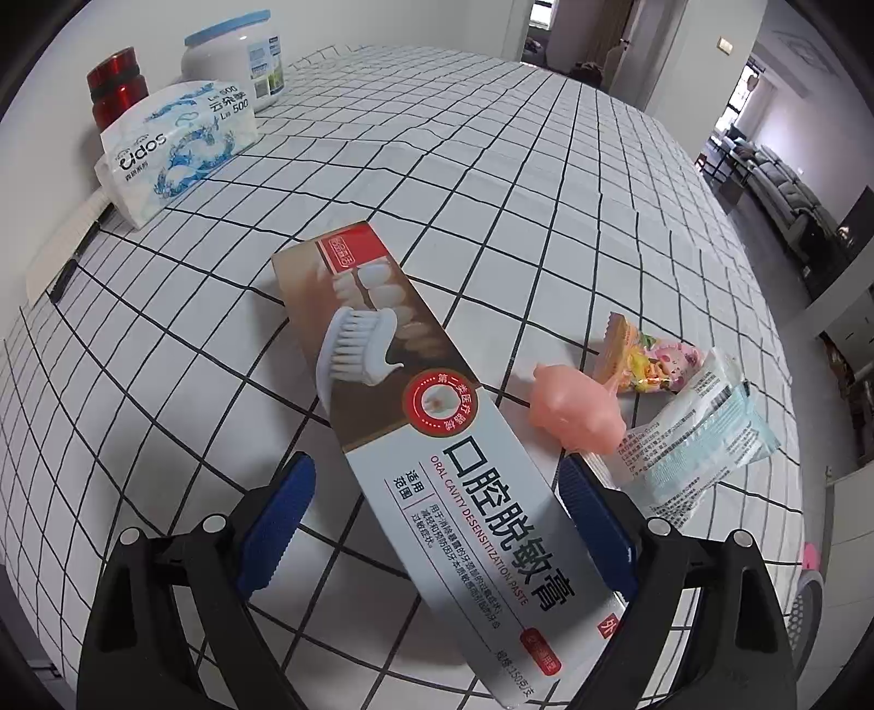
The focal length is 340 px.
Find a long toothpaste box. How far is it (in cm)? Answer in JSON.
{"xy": [437, 437], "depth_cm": 10.5}
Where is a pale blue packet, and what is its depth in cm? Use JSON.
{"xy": [697, 443], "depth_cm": 12.0}
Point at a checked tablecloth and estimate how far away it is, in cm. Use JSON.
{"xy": [492, 191], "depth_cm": 23.8}
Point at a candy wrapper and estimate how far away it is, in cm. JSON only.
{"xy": [650, 364], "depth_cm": 16.0}
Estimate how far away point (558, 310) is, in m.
0.189
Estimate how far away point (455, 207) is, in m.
0.222
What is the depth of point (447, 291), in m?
0.186
